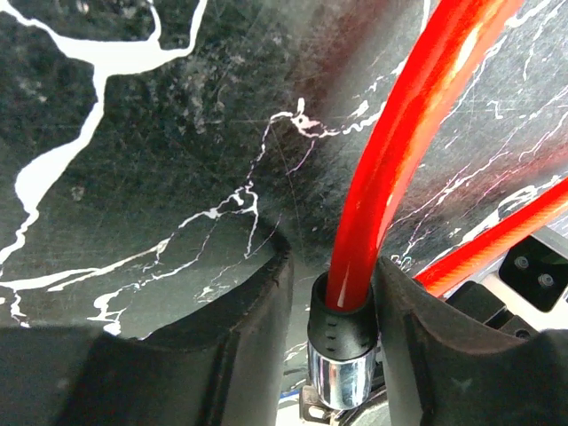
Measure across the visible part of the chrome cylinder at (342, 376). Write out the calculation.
Real size ≈ 2.2 cm
Edges: (311, 375), (371, 378)
Size in pixels = √((371 - 311)² + (378 - 375)²) = 60 px
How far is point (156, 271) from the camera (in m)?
0.123
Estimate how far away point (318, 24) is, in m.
0.076
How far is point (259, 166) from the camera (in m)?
0.102
